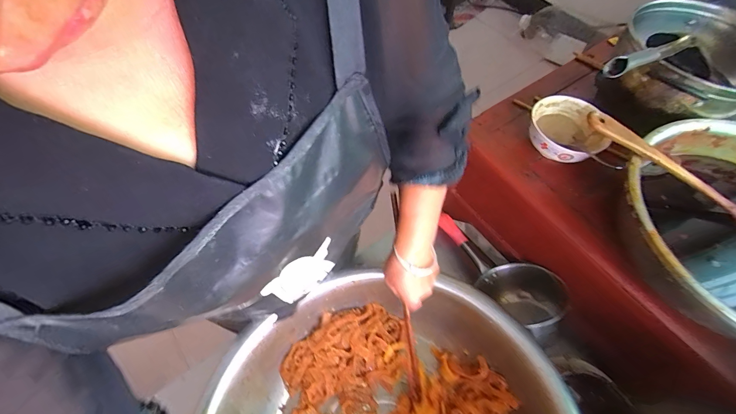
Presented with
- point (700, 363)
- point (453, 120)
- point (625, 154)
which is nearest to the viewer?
point (453, 120)

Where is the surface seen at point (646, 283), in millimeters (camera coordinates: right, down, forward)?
(407, 112, 482)

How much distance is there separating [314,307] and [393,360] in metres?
0.189

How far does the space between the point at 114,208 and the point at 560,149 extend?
600 mm

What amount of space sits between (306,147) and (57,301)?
160mm

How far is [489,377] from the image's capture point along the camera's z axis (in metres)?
0.587

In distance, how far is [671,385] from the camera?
53.3 centimetres

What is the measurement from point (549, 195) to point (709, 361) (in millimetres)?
305

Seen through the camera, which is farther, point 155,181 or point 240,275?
point 240,275

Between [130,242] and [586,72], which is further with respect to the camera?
[586,72]

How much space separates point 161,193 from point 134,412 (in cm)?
22.9

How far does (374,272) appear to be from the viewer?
566mm

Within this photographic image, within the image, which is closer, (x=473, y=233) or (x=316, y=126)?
(x=316, y=126)

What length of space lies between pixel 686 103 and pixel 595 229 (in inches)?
9.05

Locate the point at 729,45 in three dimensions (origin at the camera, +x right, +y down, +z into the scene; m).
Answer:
(0.621, -0.278, 0.568)

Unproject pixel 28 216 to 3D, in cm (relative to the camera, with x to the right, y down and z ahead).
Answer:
(-16.0, 0.4, 15.6)

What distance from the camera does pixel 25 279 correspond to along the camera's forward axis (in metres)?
0.164

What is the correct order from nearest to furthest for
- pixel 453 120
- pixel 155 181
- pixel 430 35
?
pixel 155 181, pixel 430 35, pixel 453 120

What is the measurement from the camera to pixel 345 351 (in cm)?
59.6

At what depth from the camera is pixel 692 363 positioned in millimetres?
473

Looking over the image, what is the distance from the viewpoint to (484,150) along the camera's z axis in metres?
0.634

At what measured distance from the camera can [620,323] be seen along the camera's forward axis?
0.553m

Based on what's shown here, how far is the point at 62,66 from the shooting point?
13.2cm
